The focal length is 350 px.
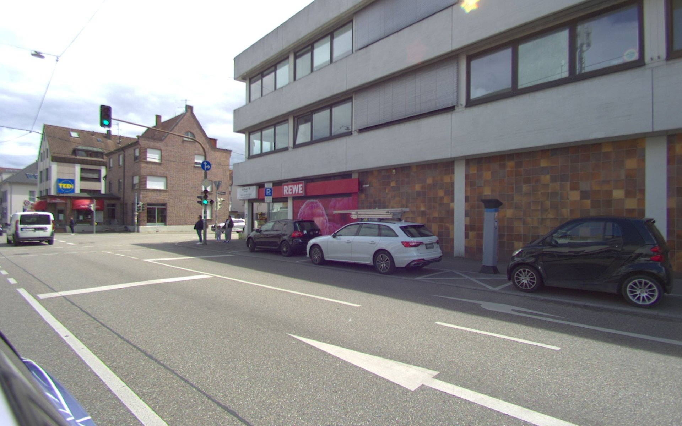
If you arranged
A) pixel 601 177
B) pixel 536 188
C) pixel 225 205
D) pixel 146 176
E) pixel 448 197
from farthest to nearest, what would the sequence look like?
pixel 225 205
pixel 146 176
pixel 448 197
pixel 536 188
pixel 601 177

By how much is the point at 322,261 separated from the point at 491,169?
6.33 meters

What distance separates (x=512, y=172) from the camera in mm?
11268

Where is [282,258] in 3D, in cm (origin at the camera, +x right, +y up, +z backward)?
(-202, -172, -1346)

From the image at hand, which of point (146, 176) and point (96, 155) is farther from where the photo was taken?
point (96, 155)

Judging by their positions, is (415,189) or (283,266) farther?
(415,189)

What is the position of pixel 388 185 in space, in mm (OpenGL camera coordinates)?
(2230, 1105, -15007)

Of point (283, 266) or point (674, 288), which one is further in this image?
point (283, 266)

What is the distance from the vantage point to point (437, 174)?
43.6ft

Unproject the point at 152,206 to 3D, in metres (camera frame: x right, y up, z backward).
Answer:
(-20.16, 0.55, -38.99)

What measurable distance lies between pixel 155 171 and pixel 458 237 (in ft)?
119

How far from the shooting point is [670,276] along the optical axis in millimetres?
5955

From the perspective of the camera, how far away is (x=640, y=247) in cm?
613

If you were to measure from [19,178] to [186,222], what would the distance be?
151 ft

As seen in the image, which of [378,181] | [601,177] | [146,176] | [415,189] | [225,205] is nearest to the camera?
[601,177]

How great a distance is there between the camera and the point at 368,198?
15845 millimetres

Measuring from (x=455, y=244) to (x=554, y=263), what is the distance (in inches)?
225

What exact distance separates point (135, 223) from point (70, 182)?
22.9 meters

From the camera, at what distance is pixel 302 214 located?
1956cm

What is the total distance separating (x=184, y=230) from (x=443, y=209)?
35691 mm

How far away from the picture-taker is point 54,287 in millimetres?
7567

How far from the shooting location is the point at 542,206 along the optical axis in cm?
1063

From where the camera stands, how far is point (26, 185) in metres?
64.6
